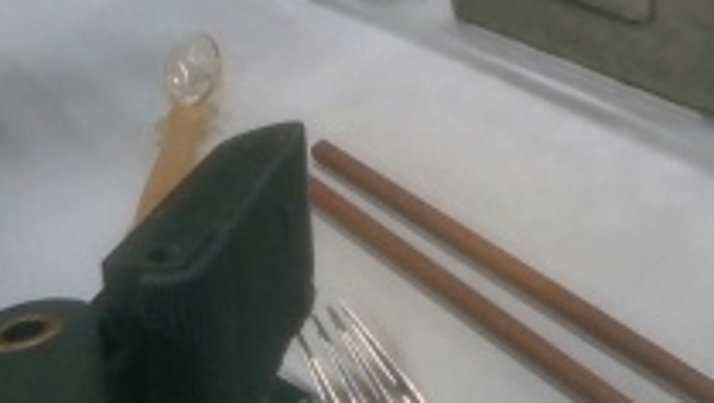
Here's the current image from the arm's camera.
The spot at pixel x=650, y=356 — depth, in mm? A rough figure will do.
192
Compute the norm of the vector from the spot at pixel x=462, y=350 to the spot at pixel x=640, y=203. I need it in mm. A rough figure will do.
76
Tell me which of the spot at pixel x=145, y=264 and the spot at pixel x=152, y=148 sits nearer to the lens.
spot at pixel x=145, y=264
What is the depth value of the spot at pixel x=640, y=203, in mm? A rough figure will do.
231
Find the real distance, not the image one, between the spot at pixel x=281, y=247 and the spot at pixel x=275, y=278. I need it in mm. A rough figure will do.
4
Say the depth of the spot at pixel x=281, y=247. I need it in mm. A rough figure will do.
89
